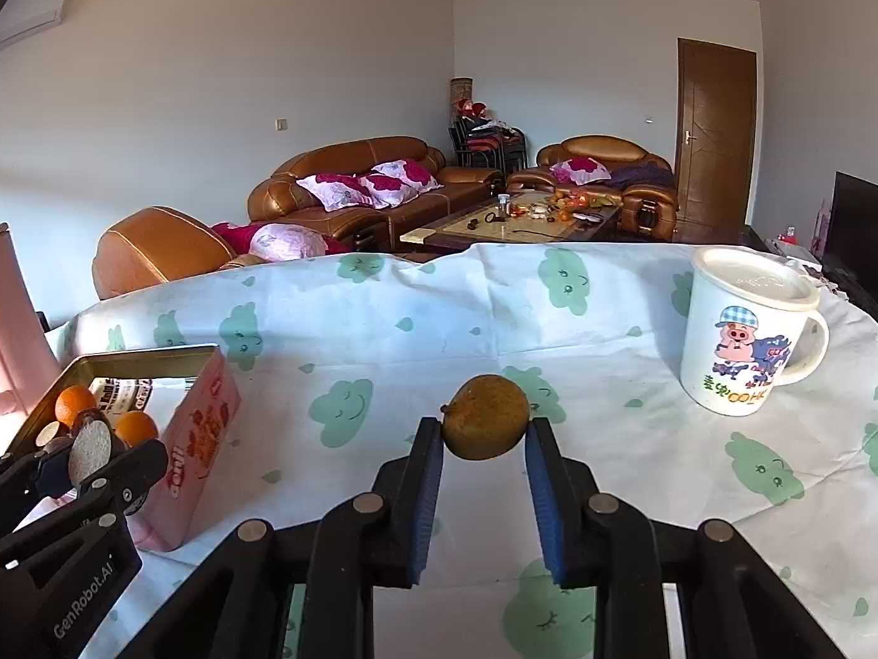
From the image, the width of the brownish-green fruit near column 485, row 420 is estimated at 26 millimeters.
